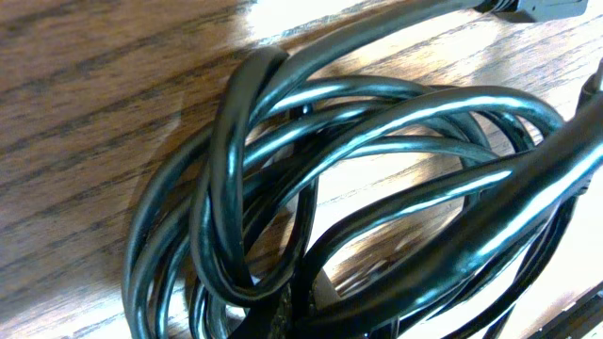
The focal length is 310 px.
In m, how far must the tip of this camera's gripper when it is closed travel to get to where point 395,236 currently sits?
0.04

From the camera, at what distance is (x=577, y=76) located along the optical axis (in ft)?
0.39

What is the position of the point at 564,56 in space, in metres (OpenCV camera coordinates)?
(0.093, -0.040, 0.107)

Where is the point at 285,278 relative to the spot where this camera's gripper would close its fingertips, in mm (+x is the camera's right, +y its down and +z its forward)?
(-3, -6, -17)

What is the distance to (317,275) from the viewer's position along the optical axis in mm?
81

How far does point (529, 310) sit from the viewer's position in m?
0.29

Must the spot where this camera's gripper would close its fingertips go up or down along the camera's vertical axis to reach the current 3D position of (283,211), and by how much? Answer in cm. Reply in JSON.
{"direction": "up", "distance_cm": 2.3}

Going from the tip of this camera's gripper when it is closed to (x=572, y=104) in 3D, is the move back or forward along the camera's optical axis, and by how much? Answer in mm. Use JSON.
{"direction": "forward", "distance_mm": 32}

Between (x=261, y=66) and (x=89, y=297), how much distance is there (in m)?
0.07

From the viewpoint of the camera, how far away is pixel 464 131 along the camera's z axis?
84 millimetres

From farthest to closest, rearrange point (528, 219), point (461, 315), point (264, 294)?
point (461, 315) > point (264, 294) > point (528, 219)

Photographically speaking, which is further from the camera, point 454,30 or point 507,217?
point 454,30

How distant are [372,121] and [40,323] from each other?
8.5 cm

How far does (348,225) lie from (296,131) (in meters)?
0.03

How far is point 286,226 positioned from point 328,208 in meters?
0.01

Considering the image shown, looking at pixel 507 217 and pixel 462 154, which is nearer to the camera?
pixel 507 217

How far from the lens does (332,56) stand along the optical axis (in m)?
0.06

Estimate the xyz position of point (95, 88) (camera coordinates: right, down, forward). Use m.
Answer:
(-0.034, -0.014, 0.051)

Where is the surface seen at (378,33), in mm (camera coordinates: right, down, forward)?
(16, -29, 65)

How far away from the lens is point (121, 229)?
6.5 centimetres

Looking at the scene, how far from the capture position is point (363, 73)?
2.87 inches

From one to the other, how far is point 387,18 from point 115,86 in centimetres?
5.5

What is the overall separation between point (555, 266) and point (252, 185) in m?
0.30

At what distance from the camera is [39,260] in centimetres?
6.0

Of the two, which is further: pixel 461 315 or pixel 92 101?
pixel 461 315

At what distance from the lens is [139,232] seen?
6.3 centimetres

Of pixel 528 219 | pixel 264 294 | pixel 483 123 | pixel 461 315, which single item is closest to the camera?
pixel 528 219
